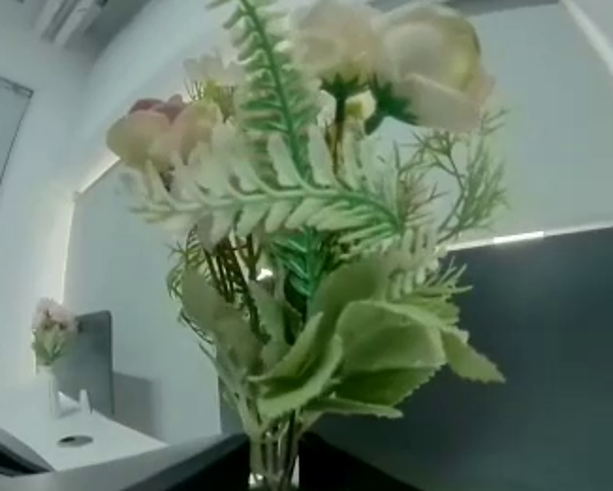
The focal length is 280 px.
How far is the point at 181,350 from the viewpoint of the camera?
24.50 inches

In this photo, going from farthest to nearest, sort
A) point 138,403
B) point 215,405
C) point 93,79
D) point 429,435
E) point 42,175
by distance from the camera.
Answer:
point 93,79 → point 42,175 → point 138,403 → point 215,405 → point 429,435

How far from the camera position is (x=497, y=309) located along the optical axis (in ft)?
0.664

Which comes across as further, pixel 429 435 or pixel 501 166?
pixel 501 166

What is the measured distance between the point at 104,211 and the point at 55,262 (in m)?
0.521

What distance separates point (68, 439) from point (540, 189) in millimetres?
943

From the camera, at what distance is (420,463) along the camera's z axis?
0.641ft

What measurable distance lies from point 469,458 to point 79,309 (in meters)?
1.366

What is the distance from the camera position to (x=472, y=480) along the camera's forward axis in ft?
0.561

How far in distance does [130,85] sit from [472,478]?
130.2 cm

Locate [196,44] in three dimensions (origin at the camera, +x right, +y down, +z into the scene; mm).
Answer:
(-303, -596, 726)

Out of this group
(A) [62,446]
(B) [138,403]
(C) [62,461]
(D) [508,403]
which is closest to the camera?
(D) [508,403]

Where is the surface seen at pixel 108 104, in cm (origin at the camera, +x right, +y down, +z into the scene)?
(-78.1, -60.2, 96.8)

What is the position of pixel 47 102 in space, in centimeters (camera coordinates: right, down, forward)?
(-146.3, -90.6, 123.4)

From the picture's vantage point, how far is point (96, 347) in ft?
1.693

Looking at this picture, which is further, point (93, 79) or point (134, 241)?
point (93, 79)

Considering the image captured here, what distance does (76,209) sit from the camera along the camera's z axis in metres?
1.241

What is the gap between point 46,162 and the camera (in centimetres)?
119.9

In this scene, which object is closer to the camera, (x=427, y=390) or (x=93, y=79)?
(x=427, y=390)

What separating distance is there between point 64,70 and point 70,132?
0.516 m

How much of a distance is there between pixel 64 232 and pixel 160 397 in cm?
120.1

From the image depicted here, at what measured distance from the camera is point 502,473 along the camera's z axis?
16.2 cm

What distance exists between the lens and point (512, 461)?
16.2 cm
